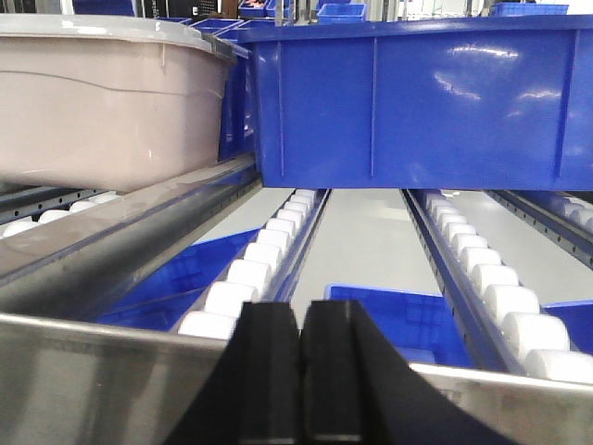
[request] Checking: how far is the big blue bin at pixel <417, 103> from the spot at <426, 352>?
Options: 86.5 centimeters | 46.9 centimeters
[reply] 86.5 centimeters
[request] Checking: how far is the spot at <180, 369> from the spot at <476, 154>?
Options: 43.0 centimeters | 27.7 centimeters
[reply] 43.0 centimeters
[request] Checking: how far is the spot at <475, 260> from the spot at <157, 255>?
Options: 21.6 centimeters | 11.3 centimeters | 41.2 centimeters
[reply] 21.6 centimeters
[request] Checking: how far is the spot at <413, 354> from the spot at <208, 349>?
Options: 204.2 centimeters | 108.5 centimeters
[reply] 108.5 centimeters
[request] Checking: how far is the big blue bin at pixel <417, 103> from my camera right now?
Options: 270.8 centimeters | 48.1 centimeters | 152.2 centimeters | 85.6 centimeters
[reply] 48.1 centimeters
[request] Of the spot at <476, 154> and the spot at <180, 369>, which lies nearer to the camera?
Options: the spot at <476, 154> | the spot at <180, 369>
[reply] the spot at <180, 369>
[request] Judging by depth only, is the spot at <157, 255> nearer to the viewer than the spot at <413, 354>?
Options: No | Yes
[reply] Yes
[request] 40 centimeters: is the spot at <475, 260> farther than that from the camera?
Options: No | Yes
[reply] No
